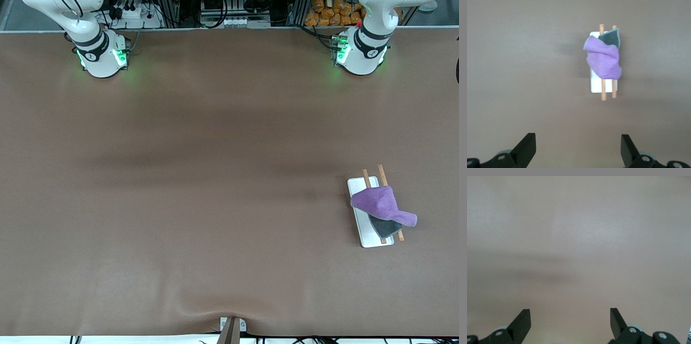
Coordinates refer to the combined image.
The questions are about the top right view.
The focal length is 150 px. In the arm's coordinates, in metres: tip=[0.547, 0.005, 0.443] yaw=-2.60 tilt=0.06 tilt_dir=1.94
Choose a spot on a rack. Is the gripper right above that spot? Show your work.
Rack: pixel (595, 87)
Spot straight below the gripper: (586, 86)
Error right in the image ≈ 0.038 m
Error up in the image ≈ -0.003 m
Image right, in the arm's axes = (cos(yaw), sin(yaw)) = (cos(-2.60), sin(-2.60)) = (-0.857, -0.516)
Image up, in the arm's axes = (-sin(yaw), cos(yaw)) = (0.516, -0.857)
Move = error right * image right + error up * image up = 0.038 * (-0.857, -0.516) + (-0.003) * (0.516, -0.857) = (-0.034, -0.017) m
Goal = tip + move = (0.547, 0.005) + (-0.034, -0.017) = (0.513, -0.012) m
Length of the move = sqrt((-0.034)^2 + (-0.017)^2) = 0.038 m
Lined up (within 0.02 m)? 0.038 >= 0.02, so no
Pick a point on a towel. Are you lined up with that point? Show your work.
Towel: pixel (605, 61)
Spot straight below the gripper: (586, 86)
Error right in the image ≈ 0.061 m
Error up in the image ≈ 0.098 m
Image right, in the arm's axes = (cos(yaw), sin(yaw)) = (cos(-2.60), sin(-2.60)) = (-0.857, -0.516)
Image up, in the arm's axes = (-sin(yaw), cos(yaw)) = (0.516, -0.857)
Move = error right * image right + error up * image up = 0.061 * (-0.857, -0.516) + 0.098 * (0.516, -0.857) = (-0.002, -0.115) m
Goal = tip + move = (0.547, 0.005) + (-0.002, -0.115) = (0.545, -0.110) m
Length of the move = sqrt((-0.002)^2 + (-0.115)^2) = 0.115 m
Lined up (within 0.02 m)? 0.115 >= 0.02, so no
